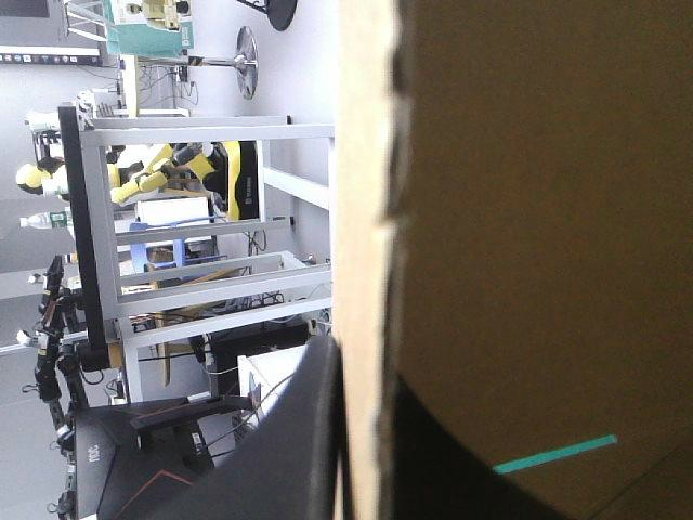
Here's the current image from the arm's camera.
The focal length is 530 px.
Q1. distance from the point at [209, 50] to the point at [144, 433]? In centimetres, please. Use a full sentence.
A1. Between the point at [209, 50] and the point at [144, 433], the distance is 326.3 centimetres.

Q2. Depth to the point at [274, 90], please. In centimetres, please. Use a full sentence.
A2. The depth of the point at [274, 90] is 304.8 centimetres.

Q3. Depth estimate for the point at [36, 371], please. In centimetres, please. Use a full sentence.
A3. From where the picture was taken, the point at [36, 371] is about 179.9 centimetres away.

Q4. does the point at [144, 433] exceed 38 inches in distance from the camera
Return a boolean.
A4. true

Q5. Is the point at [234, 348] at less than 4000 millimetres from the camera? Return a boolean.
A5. true

